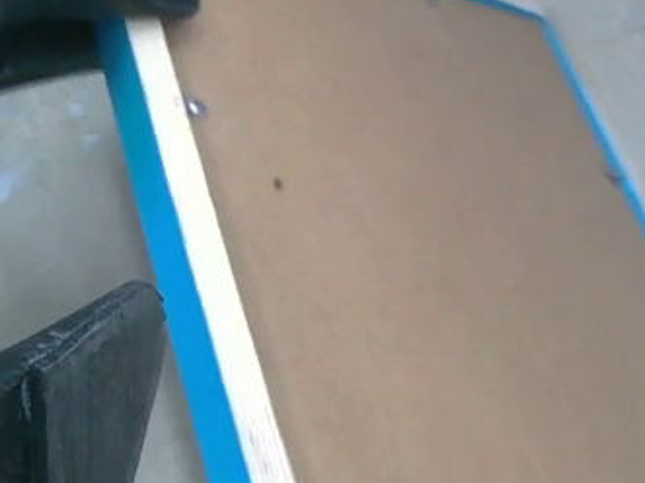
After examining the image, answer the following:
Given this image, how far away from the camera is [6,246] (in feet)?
1.47

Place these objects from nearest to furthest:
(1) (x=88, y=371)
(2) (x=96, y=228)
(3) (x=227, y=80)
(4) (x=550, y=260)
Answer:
(1) (x=88, y=371), (3) (x=227, y=80), (4) (x=550, y=260), (2) (x=96, y=228)

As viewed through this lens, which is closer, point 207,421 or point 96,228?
point 207,421

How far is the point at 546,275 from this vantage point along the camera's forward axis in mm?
398

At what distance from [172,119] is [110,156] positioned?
198 mm

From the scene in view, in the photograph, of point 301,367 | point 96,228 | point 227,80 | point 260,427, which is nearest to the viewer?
point 260,427

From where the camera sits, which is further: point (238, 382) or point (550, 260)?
point (550, 260)

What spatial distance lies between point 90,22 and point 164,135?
5.8cm

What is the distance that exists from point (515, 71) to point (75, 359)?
1.362 ft

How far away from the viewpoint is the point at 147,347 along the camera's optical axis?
14.4 cm

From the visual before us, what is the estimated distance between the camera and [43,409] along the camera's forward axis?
10.7 cm

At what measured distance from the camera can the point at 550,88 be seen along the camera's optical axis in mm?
503

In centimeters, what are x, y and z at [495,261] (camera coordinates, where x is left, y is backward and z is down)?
(-7.9, -37.9, 0.9)

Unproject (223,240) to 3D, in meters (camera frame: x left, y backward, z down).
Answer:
(0.032, -0.286, -0.001)

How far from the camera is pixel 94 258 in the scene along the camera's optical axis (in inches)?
17.82

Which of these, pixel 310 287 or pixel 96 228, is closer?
pixel 310 287

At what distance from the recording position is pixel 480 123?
0.43m

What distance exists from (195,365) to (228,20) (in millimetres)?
154

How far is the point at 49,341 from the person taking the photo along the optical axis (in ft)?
0.38

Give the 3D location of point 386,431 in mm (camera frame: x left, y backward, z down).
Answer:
(-22, -289, 64)

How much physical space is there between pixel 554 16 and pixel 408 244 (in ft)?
0.95

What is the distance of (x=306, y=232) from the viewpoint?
0.32 metres

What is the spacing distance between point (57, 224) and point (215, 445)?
24.2 centimetres
